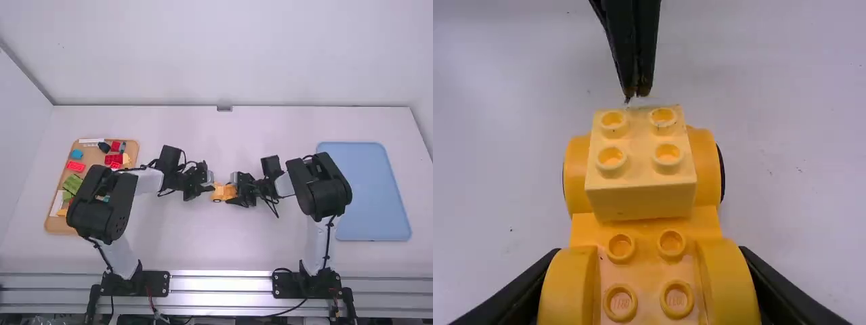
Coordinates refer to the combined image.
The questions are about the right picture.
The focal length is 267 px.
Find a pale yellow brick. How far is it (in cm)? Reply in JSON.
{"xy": [639, 150], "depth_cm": 8.4}
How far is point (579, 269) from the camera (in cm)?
7.3
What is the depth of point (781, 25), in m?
0.212
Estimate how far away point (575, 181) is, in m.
0.095
